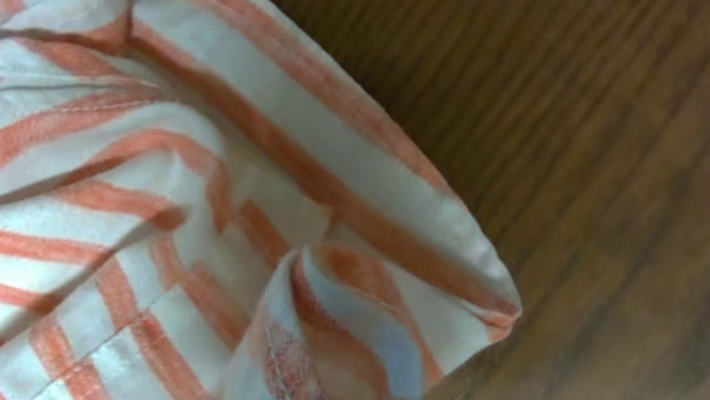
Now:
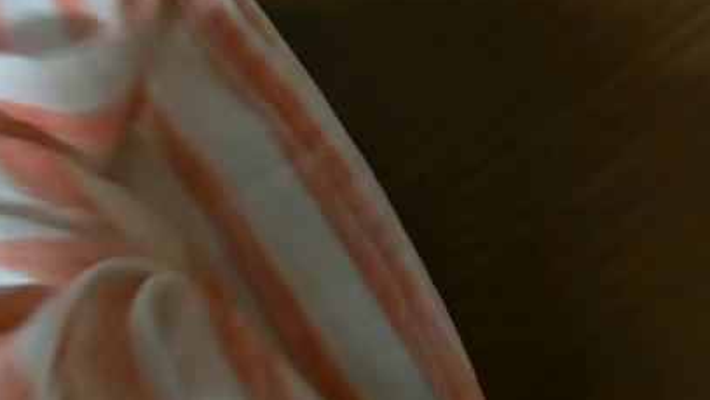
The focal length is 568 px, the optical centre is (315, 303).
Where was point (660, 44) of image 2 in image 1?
out of view
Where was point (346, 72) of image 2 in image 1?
out of view
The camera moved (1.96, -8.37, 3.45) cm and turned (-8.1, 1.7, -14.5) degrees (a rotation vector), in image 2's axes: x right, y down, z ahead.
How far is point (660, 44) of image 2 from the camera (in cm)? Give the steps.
Match in image 1: out of view, so can't triangulate
Depth ≈ 9.1 cm
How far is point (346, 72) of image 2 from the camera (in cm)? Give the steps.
Match in image 1: out of view, so can't triangulate
Depth ≈ 10.5 cm
